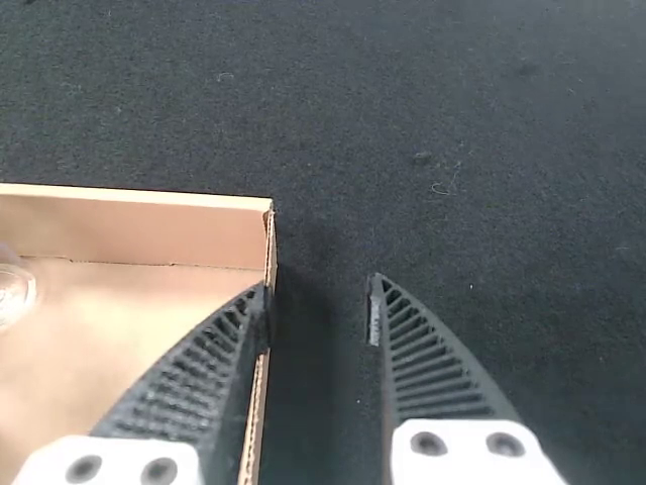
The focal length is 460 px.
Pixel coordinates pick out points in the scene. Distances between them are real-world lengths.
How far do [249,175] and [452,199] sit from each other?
11.2cm

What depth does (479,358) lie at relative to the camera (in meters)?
0.203

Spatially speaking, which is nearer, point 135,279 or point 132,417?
point 132,417

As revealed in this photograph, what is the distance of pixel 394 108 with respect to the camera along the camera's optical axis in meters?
0.280

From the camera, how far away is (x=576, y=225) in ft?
0.775

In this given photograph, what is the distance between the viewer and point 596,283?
0.721 ft

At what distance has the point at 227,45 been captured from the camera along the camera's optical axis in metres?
0.312

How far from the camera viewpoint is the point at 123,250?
215 millimetres

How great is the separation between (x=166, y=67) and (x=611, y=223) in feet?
0.912

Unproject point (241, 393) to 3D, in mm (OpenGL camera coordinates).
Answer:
(-17, -35, -103)

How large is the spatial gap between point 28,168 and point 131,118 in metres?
0.063

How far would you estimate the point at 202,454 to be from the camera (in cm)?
8.0

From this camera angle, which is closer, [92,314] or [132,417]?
[132,417]

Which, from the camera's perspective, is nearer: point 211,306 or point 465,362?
point 465,362

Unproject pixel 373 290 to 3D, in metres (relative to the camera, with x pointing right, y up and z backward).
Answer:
(0.017, -0.016, -0.133)

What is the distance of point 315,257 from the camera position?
0.753ft

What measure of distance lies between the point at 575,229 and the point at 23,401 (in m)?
0.270

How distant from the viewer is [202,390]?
95 mm

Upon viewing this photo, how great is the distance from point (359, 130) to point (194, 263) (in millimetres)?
124

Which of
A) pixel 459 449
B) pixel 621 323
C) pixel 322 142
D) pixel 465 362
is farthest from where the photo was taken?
pixel 322 142

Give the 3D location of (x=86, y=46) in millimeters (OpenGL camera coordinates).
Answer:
(-156, 128, -310)

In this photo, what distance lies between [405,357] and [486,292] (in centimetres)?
12.9

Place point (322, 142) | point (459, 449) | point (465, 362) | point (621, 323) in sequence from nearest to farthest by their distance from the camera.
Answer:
1. point (459, 449)
2. point (465, 362)
3. point (621, 323)
4. point (322, 142)
